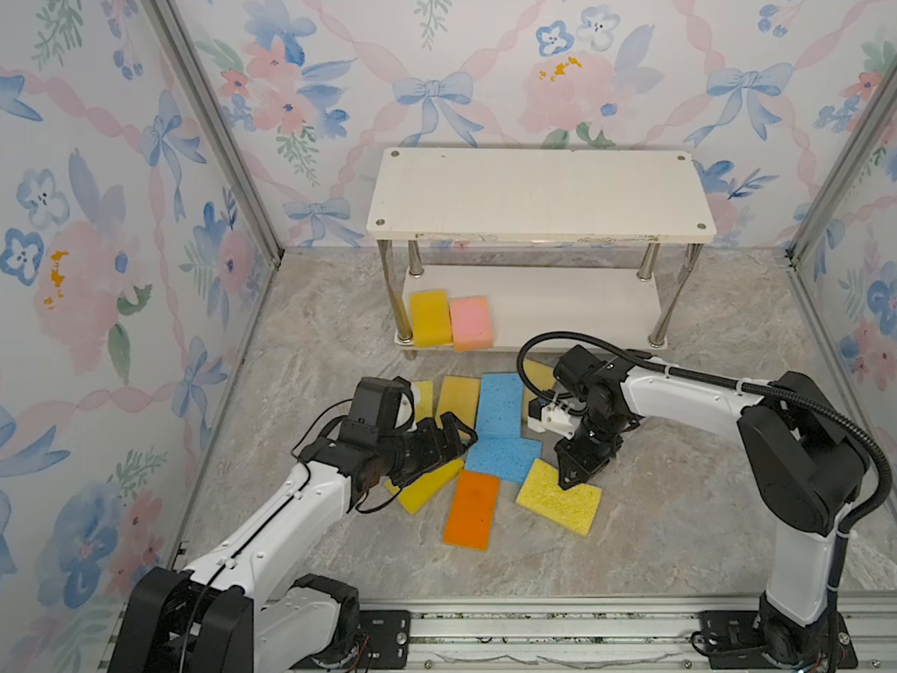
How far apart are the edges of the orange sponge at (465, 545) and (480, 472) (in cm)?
11.4
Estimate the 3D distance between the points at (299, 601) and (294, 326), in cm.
59.9
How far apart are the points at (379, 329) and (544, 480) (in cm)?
44.8
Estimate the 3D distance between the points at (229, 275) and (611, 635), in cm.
93.1
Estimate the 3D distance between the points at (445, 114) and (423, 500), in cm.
68.1
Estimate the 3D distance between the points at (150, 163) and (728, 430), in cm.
89.4
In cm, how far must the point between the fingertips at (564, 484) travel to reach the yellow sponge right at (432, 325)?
35.7
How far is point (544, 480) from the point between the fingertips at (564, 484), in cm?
3.4
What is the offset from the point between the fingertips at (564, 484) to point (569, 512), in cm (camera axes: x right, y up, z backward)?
0.4, -3.3, 2.8
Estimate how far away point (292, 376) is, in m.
1.03
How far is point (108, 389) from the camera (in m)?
0.74
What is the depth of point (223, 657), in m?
0.40
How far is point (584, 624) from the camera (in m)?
0.77
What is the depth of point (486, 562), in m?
0.82
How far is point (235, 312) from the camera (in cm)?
111.3
